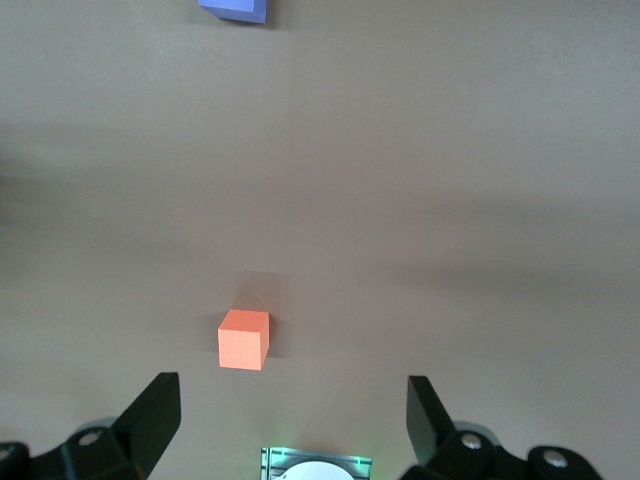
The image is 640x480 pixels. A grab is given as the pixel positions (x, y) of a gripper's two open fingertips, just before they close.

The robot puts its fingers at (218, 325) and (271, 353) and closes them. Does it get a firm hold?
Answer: Yes

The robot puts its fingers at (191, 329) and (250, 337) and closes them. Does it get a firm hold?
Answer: No

